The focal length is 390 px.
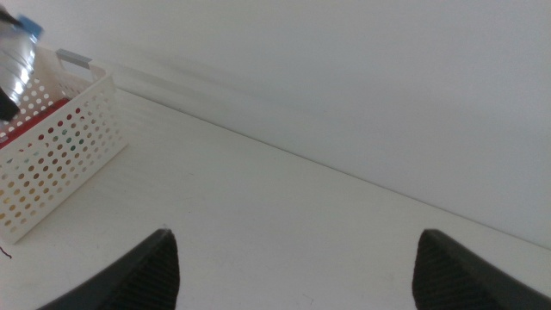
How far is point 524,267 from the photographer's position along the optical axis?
50.4cm

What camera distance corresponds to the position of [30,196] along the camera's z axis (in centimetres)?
52.9

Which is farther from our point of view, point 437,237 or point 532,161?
point 532,161

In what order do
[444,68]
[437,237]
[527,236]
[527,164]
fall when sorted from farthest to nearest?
1. [527,236]
2. [527,164]
3. [444,68]
4. [437,237]

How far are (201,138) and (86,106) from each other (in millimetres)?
197

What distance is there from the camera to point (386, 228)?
0.550 meters

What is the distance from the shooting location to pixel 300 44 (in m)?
0.502

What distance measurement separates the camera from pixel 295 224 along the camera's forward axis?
55.7 centimetres

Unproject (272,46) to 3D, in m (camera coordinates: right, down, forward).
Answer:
(0.003, -0.150, 0.527)

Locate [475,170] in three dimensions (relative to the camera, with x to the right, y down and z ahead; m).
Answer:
(0.263, 0.017, 0.500)

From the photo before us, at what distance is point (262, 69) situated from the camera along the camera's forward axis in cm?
56.4

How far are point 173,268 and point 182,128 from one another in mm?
615

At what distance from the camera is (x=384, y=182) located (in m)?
0.596

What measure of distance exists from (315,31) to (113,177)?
38.9 cm

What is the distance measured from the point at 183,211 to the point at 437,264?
1.662ft

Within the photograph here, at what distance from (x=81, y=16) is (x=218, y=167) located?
37.0cm

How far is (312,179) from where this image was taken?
617 mm

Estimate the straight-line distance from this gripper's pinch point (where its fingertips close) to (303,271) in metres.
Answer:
0.405

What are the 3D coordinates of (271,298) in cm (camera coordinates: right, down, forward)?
(0.2, 17.4, 48.1)

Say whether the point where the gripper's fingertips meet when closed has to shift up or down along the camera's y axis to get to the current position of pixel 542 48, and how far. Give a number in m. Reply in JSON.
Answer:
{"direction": "up", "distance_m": 0.135}

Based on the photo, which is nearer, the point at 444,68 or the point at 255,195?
the point at 444,68

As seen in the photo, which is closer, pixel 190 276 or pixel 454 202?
pixel 190 276

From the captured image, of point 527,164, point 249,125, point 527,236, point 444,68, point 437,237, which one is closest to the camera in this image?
point 437,237

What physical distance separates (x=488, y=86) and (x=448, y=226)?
0.218 meters

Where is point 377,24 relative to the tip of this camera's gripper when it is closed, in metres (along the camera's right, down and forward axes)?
(0.113, -0.180, 0.316)

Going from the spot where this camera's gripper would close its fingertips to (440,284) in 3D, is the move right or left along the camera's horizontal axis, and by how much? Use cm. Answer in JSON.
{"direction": "right", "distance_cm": 3.7}

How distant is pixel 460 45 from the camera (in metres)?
0.406
